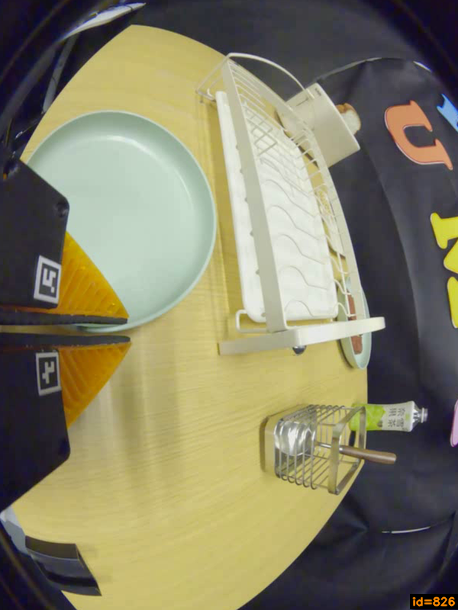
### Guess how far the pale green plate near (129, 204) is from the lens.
approx. 17 centimetres

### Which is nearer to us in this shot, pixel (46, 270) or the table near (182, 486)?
pixel (46, 270)

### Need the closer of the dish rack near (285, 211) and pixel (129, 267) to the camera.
pixel (129, 267)

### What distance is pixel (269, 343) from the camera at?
approx. 17 centimetres

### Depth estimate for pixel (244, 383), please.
approx. 23 centimetres

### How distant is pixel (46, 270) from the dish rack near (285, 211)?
approx. 35 centimetres

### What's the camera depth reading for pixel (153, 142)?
approx. 19 centimetres

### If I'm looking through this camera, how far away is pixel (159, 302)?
approx. 17 centimetres

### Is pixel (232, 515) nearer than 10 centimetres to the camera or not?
nope

